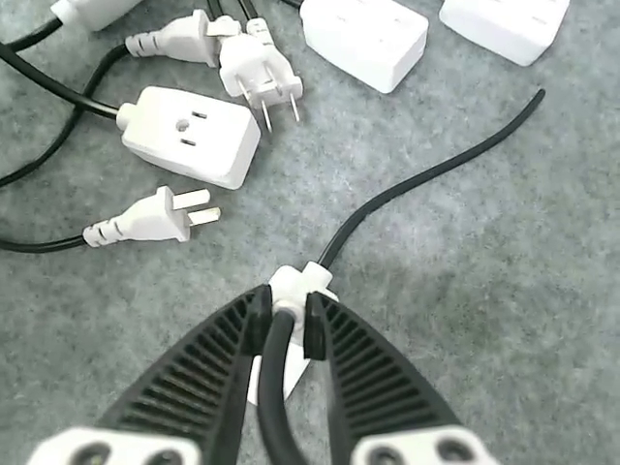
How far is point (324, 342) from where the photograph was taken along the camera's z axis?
0.111 m

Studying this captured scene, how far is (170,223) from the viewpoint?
16.9cm

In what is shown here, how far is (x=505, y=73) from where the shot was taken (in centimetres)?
20.4

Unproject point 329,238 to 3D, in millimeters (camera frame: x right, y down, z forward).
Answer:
(4, 3, 188)

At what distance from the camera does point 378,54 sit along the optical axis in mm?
178

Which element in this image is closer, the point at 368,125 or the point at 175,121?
the point at 175,121

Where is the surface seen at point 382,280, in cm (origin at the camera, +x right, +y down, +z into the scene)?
(2.6, 2.0, 18.5)

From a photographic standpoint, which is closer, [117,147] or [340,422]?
[340,422]

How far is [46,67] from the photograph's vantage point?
197 millimetres

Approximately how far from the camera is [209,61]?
0.633 feet

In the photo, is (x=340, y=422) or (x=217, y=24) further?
(x=217, y=24)

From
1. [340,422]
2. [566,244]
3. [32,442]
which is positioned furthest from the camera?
[566,244]

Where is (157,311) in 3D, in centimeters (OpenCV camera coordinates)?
(-6.7, 3.2, 17.9)

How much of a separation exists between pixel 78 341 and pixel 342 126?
142 millimetres

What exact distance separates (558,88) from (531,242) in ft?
0.247

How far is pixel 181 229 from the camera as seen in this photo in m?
0.177

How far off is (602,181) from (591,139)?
20mm

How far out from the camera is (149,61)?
199 millimetres

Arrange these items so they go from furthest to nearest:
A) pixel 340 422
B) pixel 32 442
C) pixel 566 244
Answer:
pixel 566 244 → pixel 32 442 → pixel 340 422

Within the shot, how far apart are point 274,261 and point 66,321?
8.7 centimetres

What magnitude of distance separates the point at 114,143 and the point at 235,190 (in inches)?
2.24

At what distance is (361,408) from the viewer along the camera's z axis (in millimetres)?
86

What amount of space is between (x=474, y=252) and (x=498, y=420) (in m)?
0.069
